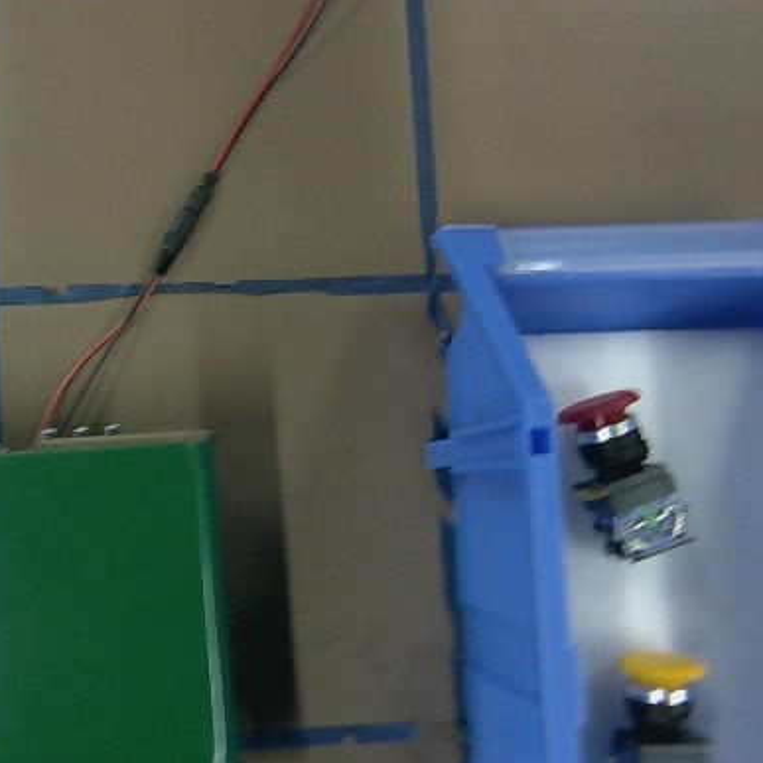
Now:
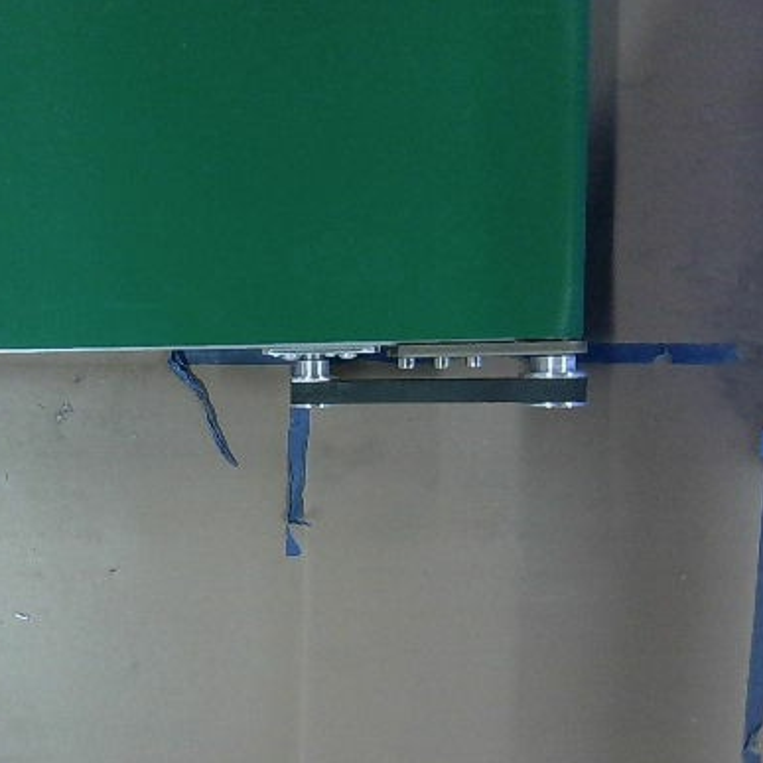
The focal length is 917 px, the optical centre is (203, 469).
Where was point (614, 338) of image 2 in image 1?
[302, 722]
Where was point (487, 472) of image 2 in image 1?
out of view
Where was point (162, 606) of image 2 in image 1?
out of view
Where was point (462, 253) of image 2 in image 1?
[115, 700]
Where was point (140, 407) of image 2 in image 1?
out of view
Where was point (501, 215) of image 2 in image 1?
[149, 664]
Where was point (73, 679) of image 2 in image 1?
out of view
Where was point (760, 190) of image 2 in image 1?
[420, 582]
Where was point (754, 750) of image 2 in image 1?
out of view
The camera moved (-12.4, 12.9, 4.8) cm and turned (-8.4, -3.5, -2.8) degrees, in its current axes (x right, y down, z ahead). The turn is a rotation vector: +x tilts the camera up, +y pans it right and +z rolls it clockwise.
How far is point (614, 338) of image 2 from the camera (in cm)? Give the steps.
In image 1: (302, 722)
Lens distortion: small
Corrected for the turn = (302, 722) rotated by (8.4, 3.5, 2.8) degrees = (346, 589)
Shift in x = 346 − 614 = -268 px
Pixels from centre = 346 − 203 = 143 px
Depth = (focal length × move right − pixels from centre × move ahead) / shift = (917 × (-12.4) − 143 × 4.8) / (-268) = (-11370.8 − 686.4) / (-268) = -12057.2 / (-268) = 45.0 cm
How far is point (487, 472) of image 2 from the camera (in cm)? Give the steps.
In image 1: out of view, so can't triangulate
Depth by eye ≈ 45.9 cm
